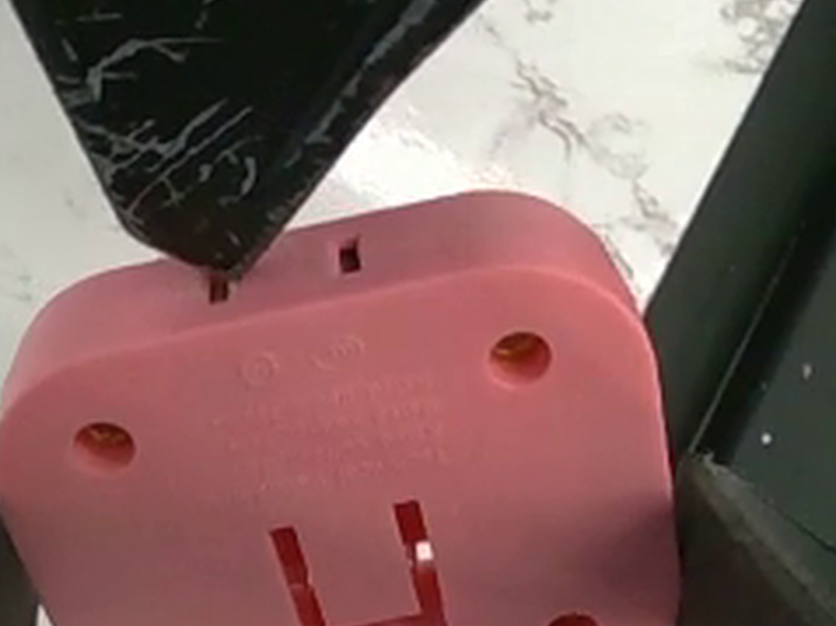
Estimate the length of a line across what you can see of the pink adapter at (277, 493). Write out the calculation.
Actual span ~ 6.3 cm
Opposite edges: (22, 551), (660, 408)
Span in the image = sqrt((660 - 22)**2 + (551 - 408)**2) = 654 px
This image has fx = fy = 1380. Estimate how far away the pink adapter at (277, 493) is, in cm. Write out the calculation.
Depth = focal length * actual span / span in the image = 1380 * 6.3 / 654 = 13.3 cm
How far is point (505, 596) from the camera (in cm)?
14.0
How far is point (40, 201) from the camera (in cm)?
30.6
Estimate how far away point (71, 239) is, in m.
0.308
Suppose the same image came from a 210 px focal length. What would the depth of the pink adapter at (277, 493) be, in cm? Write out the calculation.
Depth = focal length * actual span / span in the image = 210 * 6.3 / 654 = 2.0 cm
